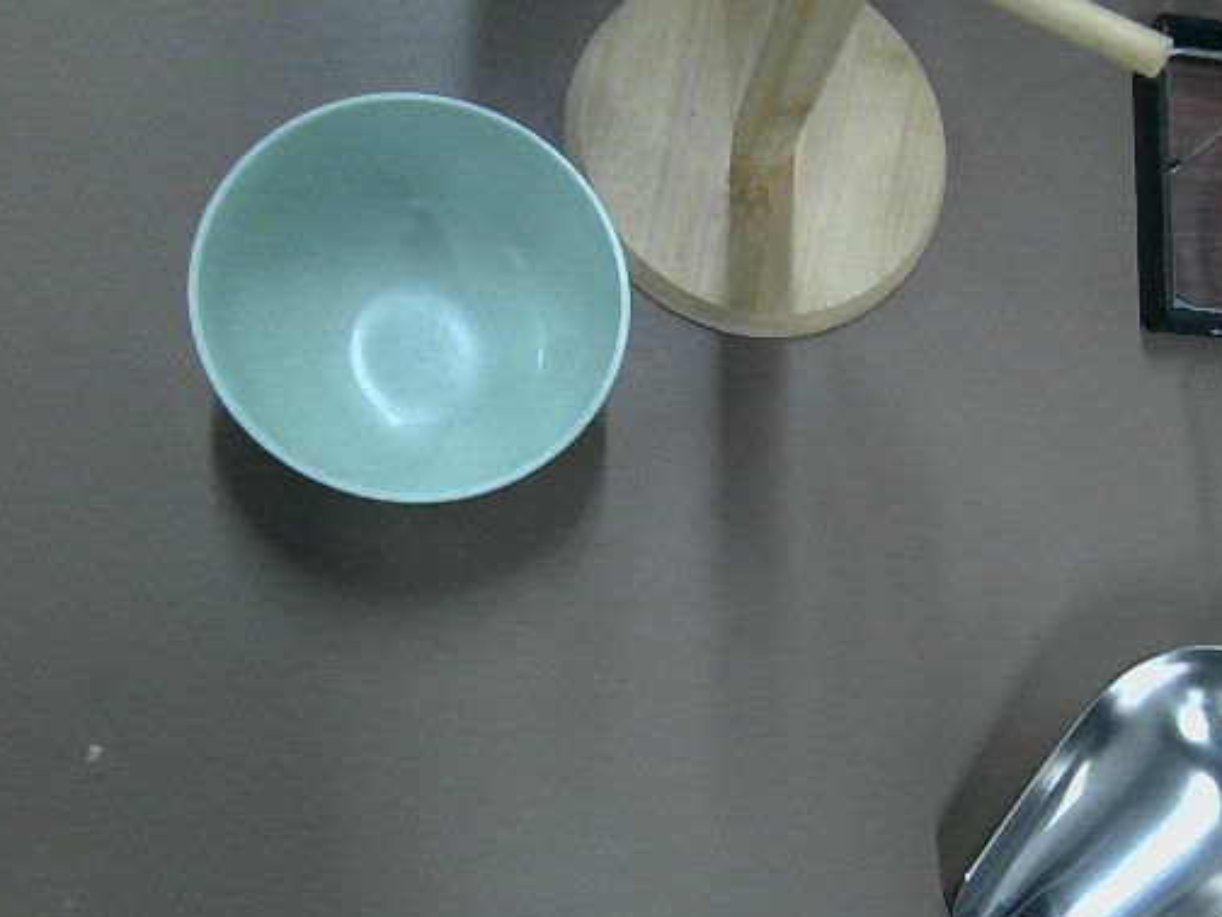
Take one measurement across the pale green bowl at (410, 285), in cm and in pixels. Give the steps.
True size ≈ 13.3 cm
Edge pixels: (190, 298), (626, 298)
Size in the image = 626 - 190 = 436 px
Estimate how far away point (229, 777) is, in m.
0.376
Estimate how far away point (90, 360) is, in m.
0.385
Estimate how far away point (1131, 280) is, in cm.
46.2
